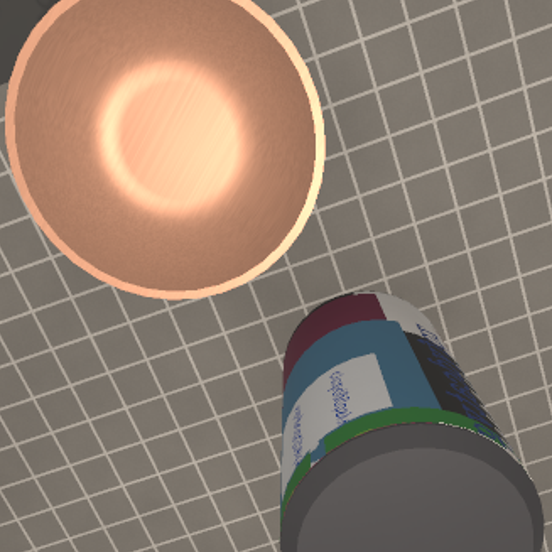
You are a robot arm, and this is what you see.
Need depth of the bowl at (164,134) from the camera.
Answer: It's roughly 10 in from the lens.
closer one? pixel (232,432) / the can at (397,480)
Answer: Pretty sure it's the can at (397,480).
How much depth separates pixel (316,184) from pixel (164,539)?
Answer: Depth difference is 3 in.
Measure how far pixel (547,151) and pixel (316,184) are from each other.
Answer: 4 in or so.
